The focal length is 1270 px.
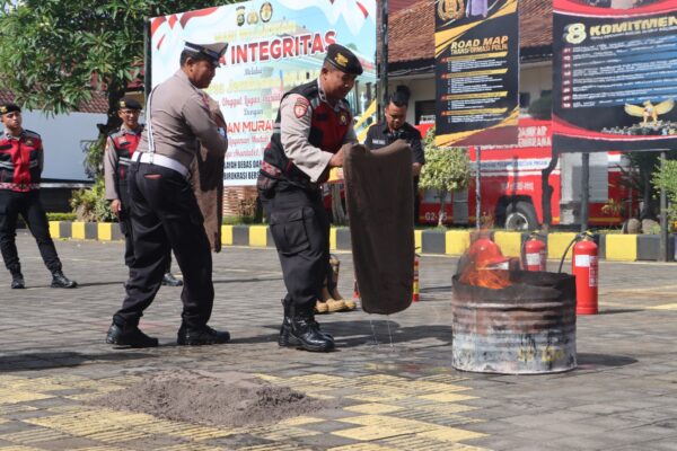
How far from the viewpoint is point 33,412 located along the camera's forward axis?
5.52 metres

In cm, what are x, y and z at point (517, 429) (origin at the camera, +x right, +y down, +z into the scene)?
(72, 82, 511)

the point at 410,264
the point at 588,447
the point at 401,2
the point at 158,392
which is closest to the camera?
the point at 588,447

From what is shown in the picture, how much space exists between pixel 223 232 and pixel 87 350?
15.0m

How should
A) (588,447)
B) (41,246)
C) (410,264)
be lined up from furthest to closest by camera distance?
(41,246) > (410,264) > (588,447)

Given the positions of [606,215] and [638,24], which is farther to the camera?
[606,215]

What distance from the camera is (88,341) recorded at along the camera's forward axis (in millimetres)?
8086

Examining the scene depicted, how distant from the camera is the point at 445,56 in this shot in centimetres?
1836

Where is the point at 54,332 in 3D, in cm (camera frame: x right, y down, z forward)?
(-191, 72, 859)

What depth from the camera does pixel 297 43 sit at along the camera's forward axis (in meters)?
21.3

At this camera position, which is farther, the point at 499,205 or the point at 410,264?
the point at 499,205

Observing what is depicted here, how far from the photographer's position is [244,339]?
8195 millimetres

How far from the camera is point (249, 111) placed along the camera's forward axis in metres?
22.3

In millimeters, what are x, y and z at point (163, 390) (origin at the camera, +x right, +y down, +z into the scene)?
(-791, 745, 5746)

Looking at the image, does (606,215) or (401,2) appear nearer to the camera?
(606,215)

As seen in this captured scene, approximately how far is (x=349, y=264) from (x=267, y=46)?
718cm

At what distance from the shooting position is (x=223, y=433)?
16.6 feet

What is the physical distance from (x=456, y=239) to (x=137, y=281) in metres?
10.7

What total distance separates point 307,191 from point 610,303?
3939 mm

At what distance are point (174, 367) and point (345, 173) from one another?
4.66 feet

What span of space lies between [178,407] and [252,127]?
16935 mm

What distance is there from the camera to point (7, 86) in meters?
27.9

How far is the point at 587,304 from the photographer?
9.66 meters
